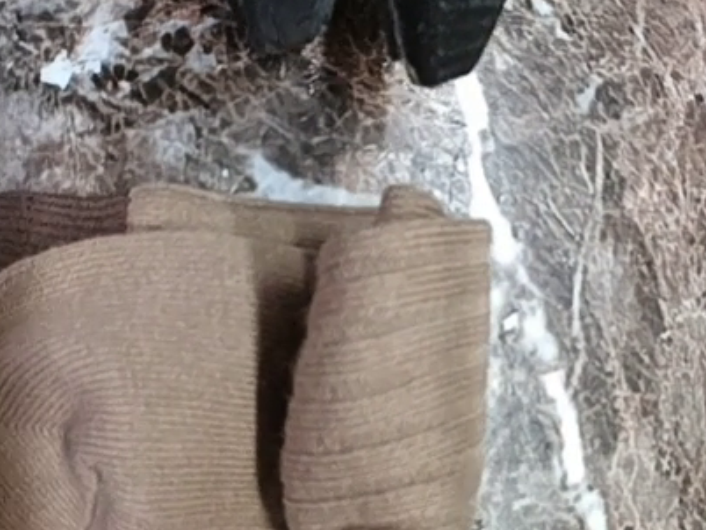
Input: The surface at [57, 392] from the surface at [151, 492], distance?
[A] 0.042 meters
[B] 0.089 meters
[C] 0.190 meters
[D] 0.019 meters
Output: D
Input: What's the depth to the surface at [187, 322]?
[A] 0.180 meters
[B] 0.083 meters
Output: B
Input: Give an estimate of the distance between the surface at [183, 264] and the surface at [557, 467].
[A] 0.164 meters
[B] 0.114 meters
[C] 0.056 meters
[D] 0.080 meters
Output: D
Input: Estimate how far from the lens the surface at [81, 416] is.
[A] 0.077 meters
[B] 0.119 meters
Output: A
